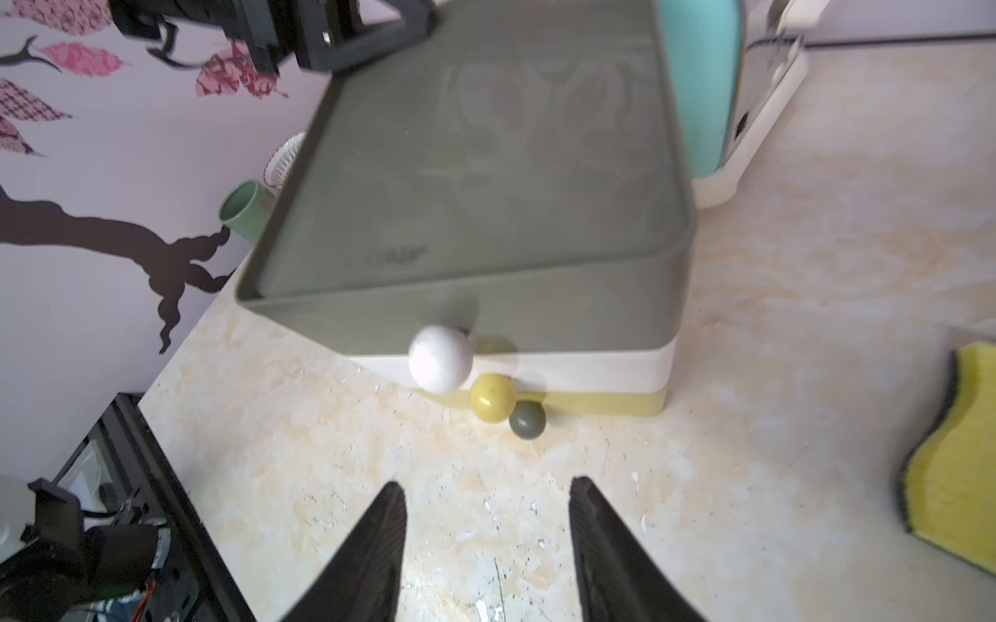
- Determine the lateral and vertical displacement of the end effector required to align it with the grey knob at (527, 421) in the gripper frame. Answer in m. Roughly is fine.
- Right by 0.03 metres; down by 0.10 metres
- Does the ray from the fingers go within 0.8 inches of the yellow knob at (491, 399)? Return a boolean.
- False
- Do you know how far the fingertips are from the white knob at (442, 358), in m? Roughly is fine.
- 0.05 metres
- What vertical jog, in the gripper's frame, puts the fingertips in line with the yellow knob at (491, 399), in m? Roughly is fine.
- Down by 0.05 metres
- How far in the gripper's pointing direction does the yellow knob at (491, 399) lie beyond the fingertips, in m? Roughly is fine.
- 0.10 metres
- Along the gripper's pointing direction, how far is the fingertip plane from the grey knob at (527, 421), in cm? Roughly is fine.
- 14 centimetres
